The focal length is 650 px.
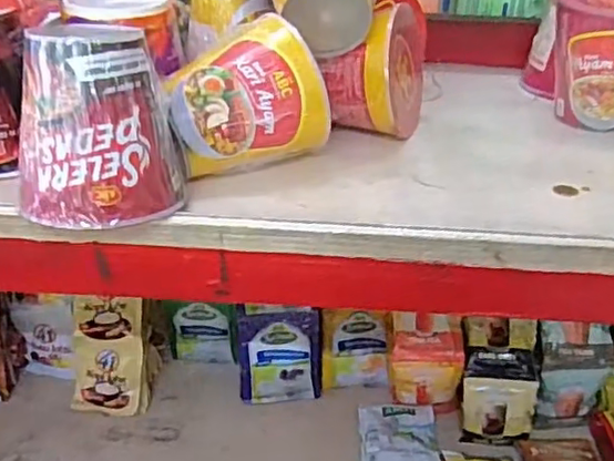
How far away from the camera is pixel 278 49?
0.462m

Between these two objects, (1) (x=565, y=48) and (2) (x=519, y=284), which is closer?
(2) (x=519, y=284)

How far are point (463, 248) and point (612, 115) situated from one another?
0.861 ft

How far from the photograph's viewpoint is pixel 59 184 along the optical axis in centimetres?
39.2

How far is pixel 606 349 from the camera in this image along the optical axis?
0.752 m

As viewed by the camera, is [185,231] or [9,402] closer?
[185,231]

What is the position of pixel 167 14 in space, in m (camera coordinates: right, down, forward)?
(-0.102, -0.159, 0.495)

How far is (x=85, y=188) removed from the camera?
391 millimetres

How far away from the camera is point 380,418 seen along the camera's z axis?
75.2cm

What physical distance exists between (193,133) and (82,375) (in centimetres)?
46.9

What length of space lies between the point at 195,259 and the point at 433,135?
0.243 meters

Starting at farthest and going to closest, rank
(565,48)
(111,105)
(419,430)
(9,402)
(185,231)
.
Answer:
(9,402), (419,430), (565,48), (185,231), (111,105)

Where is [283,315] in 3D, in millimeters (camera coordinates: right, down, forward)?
(-29, 103, 786)

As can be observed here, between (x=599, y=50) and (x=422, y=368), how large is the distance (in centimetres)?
39.8

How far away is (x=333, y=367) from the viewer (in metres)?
0.835

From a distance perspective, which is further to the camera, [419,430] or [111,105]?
[419,430]

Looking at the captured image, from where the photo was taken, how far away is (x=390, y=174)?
0.499m

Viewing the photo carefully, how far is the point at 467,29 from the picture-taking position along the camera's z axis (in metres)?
0.766

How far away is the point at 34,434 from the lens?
781 mm

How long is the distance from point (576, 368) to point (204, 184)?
0.513 meters

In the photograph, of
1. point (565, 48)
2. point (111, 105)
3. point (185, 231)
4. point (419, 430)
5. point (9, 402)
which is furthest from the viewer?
point (9, 402)

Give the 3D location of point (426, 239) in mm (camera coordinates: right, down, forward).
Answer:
(76, 6, 415)

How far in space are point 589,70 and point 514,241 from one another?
0.234 meters
